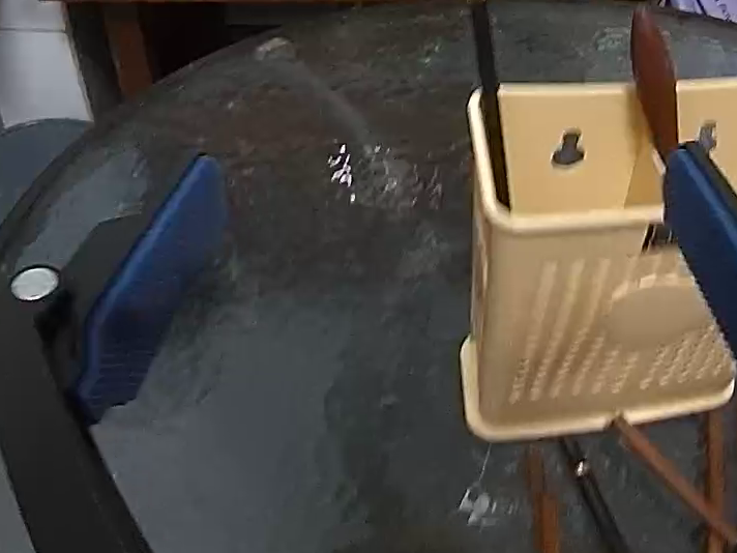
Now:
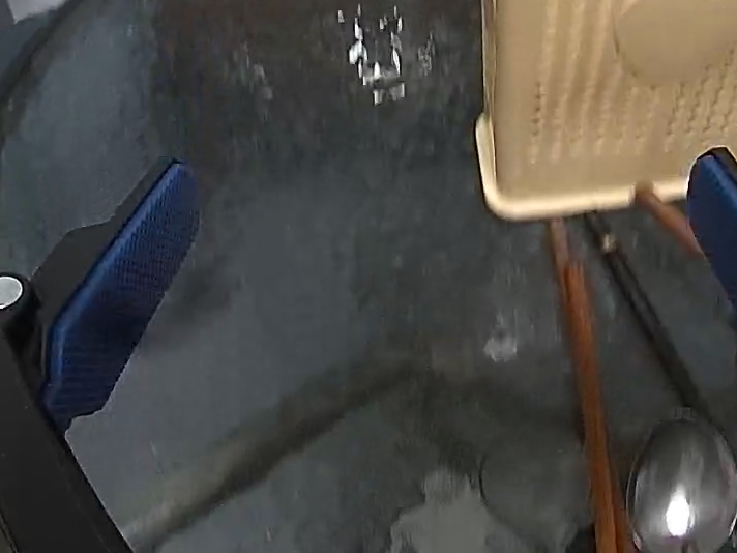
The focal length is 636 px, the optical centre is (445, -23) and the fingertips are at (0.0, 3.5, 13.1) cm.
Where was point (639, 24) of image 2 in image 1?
[624, 312]
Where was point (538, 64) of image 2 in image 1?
[525, 338]
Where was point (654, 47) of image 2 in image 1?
[637, 325]
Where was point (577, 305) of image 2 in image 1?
[548, 528]
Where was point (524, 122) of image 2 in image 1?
[508, 375]
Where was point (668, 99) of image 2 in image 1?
[647, 356]
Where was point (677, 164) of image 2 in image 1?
[652, 396]
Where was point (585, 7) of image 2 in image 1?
[573, 302]
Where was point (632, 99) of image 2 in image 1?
[613, 358]
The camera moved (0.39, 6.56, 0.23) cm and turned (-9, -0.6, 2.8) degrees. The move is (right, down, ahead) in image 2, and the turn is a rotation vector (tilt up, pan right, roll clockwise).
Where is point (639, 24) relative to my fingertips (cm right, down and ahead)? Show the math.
Match in image 1: (624, 312)
Lens distortion: too large to triangulate
Depth by eye ≈ 20.6 cm
Right of the camera ≈ 6.5 cm
Down from the camera ≈ 1.6 cm
Offset = (right, down, depth) − fingertips = (6.5, 1.6, 20.6) − (0.0, 3.5, 13.1) = (6.5, -1.9, 7.5) cm
Is that point where the fingertips would close? no
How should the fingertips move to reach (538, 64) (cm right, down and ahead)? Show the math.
Match in image 1: (525, 338)
Lens distortion: too large to triangulate
Depth by eye ≈ 21.5 cm
Right of the camera = (x − centre x) × depth / focal length = (538 − 445) × 21.5 / 636 = 3.1 cm
Down from the camera = (y − centre y) × depth / focal length = (64 − (-23)) × 21.5 / 636 = 2.9 cm
Offset = (right, down, depth) − fingertips = (3.1, 2.9, 21.5) − (0.0, 3.5, 13.1) = (3.1, -0.6, 8.4) cm
Is that point where the fingertips would close? no
